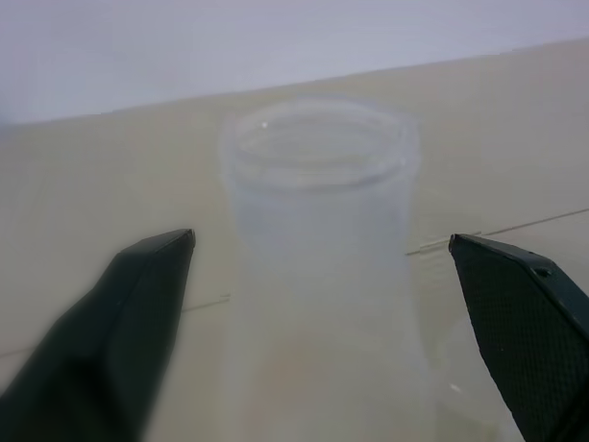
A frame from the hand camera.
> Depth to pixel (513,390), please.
By my estimate, pixel (513,390) is 7.3 centimeters from the camera.
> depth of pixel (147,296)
The image puts pixel (147,296) at a depth of 6.9 centimeters.
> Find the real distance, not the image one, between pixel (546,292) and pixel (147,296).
Straight-line distance, pixel (546,292) to pixel (147,296): 7.1 centimeters.
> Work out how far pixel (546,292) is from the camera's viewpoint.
Seen from the camera, pixel (546,292) lies at a depth of 6.6 centimeters.
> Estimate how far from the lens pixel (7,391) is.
Pixel (7,391) has a depth from the camera of 5.3 centimeters.
